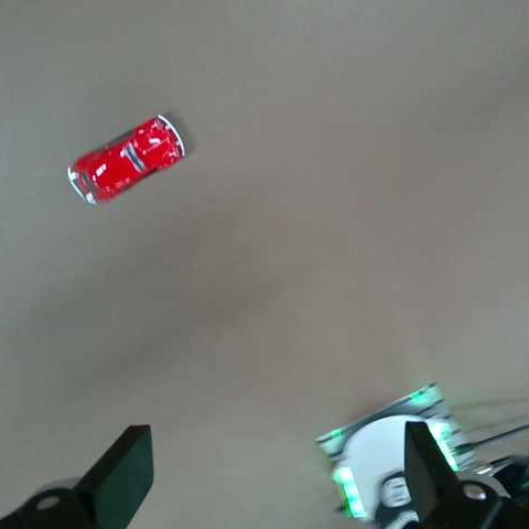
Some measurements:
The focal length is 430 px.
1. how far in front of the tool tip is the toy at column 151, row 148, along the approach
25.6 centimetres
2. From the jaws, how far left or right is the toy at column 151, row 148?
left 13.9 centimetres
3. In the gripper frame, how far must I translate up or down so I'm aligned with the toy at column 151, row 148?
up 15.6 centimetres
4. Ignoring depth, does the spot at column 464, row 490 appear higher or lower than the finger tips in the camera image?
lower
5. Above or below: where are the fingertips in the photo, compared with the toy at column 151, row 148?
below
